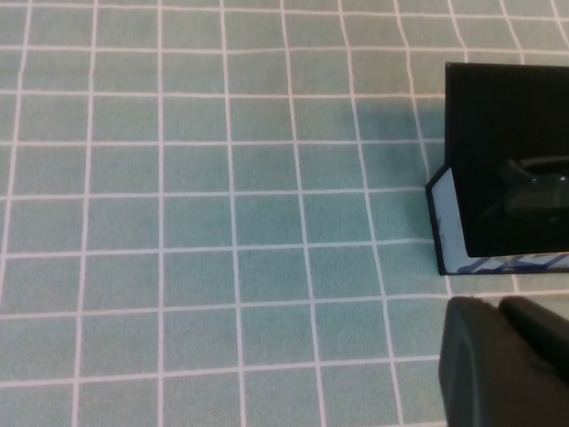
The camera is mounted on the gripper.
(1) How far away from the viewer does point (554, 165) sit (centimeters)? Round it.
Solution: 36 cm.
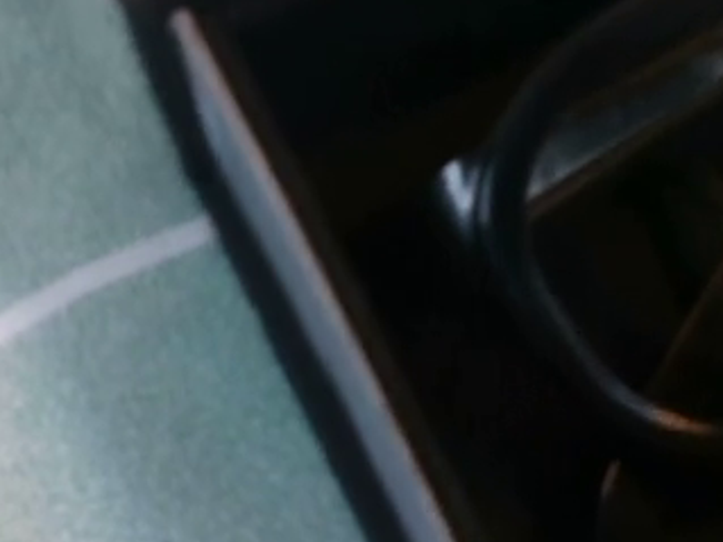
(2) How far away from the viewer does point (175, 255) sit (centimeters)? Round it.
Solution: 15 cm.
